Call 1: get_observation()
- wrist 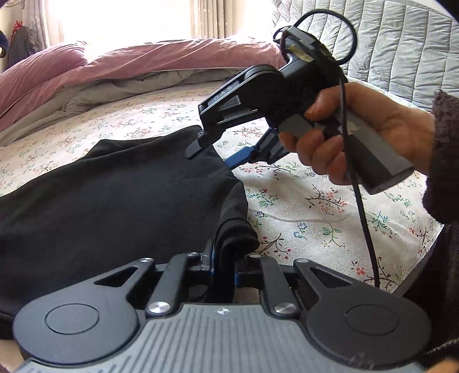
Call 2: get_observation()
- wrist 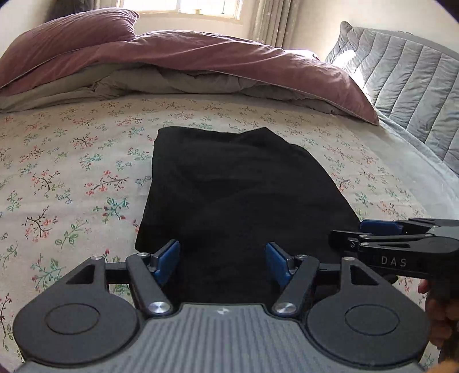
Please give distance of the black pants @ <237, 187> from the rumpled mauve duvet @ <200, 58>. 445 mm
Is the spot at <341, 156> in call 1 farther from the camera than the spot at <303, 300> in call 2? yes
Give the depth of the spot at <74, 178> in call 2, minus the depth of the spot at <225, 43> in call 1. -454 mm
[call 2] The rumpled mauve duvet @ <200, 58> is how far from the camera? 484 mm
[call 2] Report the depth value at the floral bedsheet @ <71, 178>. 219 mm
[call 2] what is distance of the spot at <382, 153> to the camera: 475 mm
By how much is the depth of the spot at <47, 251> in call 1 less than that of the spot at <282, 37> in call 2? 1489 mm
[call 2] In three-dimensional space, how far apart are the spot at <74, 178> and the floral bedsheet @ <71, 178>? 4 mm
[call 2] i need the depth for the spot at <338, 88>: 607 mm
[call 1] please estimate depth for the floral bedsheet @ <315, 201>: 214 mm
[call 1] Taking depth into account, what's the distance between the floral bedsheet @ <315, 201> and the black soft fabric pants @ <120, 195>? 209 mm
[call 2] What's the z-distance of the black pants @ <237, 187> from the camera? 235 mm
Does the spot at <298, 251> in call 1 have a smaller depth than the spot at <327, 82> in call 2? yes
